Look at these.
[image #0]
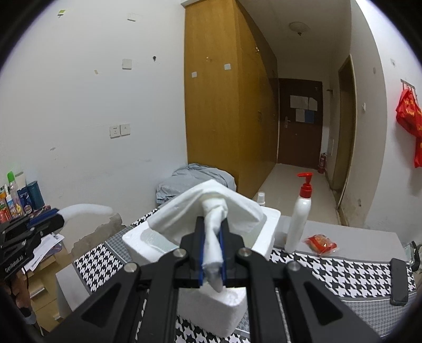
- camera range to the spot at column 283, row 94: 3046 millimetres.
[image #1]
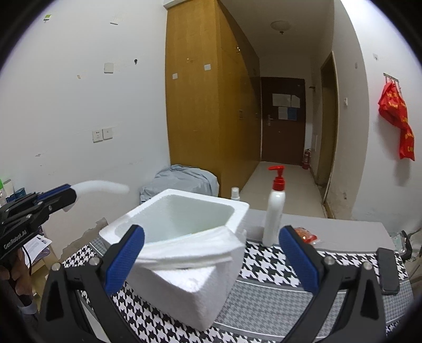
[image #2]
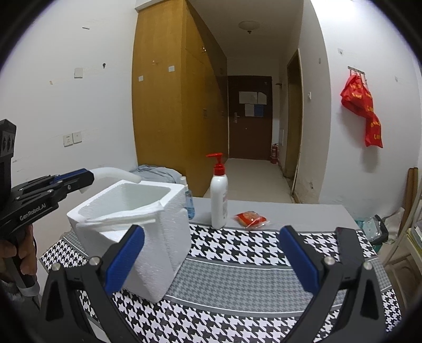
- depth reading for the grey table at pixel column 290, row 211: 478 millimetres.
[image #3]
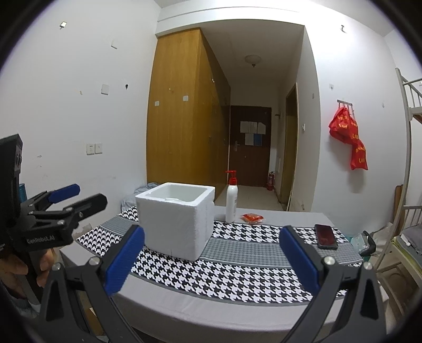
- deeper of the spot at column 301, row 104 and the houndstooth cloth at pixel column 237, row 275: The spot at column 301, row 104.
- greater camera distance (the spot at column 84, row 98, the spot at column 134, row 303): The spot at column 84, row 98.
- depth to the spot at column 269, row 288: 281 millimetres.
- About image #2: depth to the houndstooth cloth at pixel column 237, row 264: 311 millimetres.
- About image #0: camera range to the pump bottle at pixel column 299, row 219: 305 millimetres.
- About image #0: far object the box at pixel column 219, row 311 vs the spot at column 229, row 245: The box at pixel column 219, row 311.
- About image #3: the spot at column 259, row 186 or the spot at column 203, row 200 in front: The spot at column 203, row 200.
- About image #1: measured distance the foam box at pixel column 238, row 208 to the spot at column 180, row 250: 125 millimetres.
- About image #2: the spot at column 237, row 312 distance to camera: 204 millimetres.
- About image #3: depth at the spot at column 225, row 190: 3680 millimetres.
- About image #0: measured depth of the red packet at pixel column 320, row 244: 320 millimetres.
